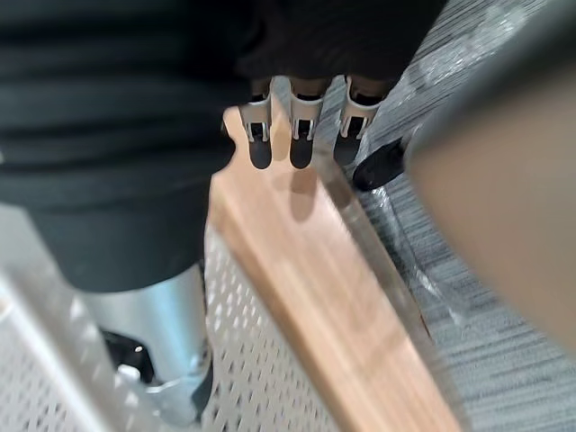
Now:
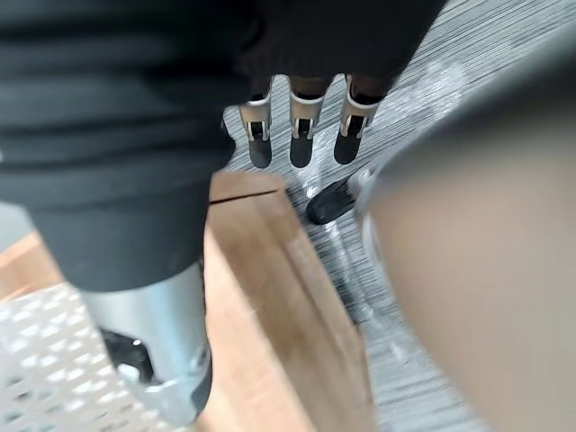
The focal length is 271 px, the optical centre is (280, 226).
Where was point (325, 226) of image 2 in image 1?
[373, 192]
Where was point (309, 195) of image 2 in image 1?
[355, 162]
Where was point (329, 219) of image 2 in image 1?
[379, 184]
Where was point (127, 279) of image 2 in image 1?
on the gripper
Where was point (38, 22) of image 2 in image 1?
on the gripper
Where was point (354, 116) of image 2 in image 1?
on the gripper
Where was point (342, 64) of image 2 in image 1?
on the gripper
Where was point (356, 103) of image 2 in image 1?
on the gripper
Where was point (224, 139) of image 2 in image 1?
on the gripper
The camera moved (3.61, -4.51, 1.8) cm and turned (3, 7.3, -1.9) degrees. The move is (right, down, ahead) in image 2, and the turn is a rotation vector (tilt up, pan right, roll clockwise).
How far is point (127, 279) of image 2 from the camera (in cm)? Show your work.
Same point in image 1: it moves with the camera, so can't triangulate
Depth by eye ≈ 6.5 cm
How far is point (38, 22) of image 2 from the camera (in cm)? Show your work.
Same point in image 1: it moves with the camera, so can't triangulate
Depth by eye ≈ 3.7 cm
